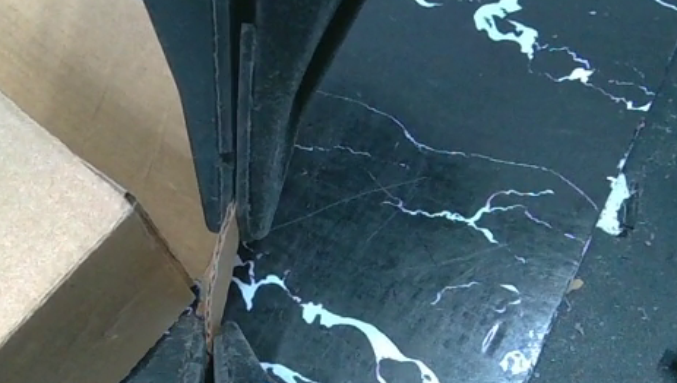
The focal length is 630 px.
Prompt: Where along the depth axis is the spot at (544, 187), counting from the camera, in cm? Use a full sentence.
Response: The depth of the spot at (544, 187) is 19 cm.

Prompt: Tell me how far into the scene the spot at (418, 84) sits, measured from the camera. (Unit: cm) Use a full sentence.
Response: The spot at (418, 84) has a depth from the camera of 21 cm.

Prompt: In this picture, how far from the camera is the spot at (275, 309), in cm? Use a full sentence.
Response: From the lens, the spot at (275, 309) is about 17 cm away.

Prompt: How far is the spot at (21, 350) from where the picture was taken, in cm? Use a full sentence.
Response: The spot at (21, 350) has a depth from the camera of 11 cm.

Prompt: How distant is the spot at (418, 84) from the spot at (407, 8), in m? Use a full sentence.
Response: Going straight from the spot at (407, 8) to the spot at (418, 84) covers 0.03 m.

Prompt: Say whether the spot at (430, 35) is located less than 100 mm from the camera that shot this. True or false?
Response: False

